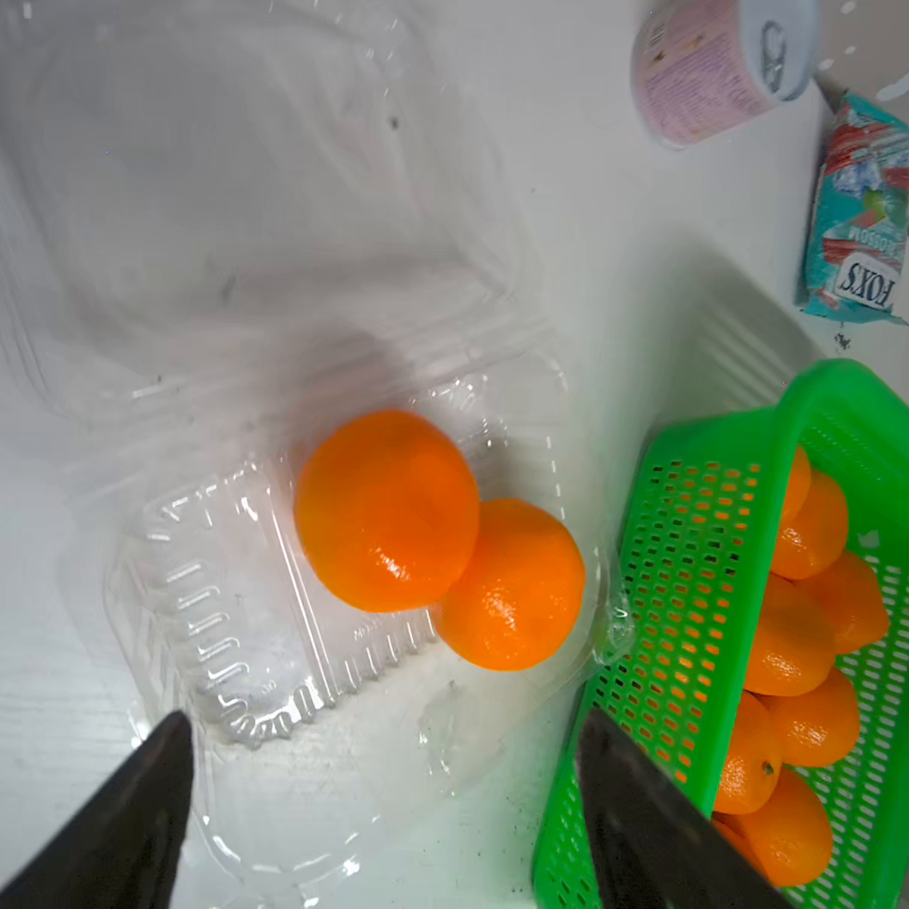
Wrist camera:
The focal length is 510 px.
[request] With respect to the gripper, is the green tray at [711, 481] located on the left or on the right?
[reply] right
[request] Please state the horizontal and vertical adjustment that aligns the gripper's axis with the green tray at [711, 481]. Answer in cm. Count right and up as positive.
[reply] 17.8, -5.4
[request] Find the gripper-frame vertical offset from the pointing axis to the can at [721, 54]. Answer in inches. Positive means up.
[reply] 5.4
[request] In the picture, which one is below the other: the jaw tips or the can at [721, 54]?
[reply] the jaw tips
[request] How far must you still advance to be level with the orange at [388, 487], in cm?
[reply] 9.3
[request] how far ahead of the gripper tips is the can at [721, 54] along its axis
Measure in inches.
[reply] 10.4
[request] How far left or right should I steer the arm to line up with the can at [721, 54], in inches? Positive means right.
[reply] 7.1
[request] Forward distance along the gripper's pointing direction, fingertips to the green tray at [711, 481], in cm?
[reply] 17.6
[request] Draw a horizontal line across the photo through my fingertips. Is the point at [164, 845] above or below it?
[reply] below
